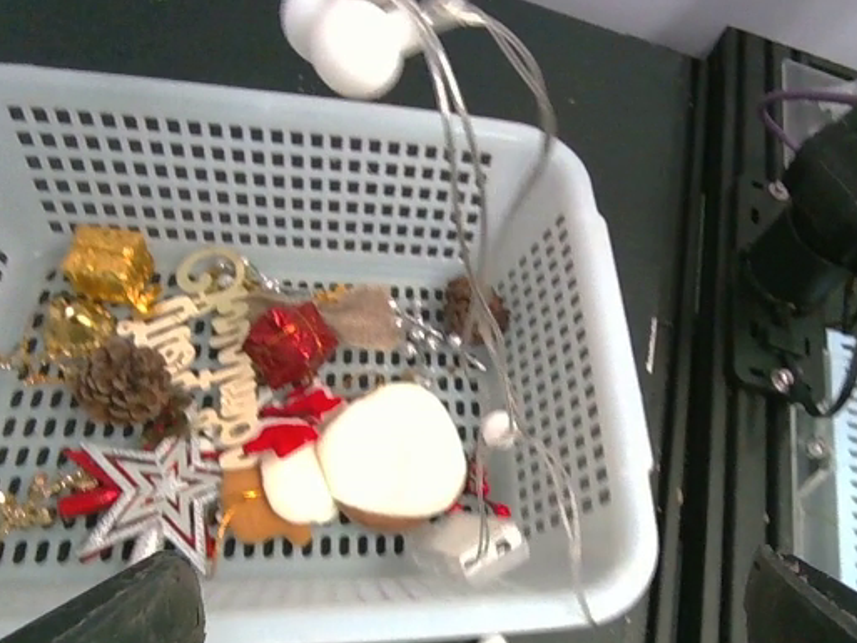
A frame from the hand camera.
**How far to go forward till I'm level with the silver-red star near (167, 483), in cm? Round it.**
20

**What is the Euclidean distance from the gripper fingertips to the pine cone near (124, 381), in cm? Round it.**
28

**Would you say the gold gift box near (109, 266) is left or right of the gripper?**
left

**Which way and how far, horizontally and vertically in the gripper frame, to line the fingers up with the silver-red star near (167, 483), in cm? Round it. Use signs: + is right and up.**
-16, -13

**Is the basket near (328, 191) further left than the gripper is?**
yes

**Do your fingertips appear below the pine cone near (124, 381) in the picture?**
yes

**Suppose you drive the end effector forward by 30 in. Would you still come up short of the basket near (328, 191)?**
no

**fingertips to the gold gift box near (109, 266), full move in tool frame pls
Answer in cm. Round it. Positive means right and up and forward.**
-20, -3, 26

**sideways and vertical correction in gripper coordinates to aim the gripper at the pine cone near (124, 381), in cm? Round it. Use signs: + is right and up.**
-17, -7

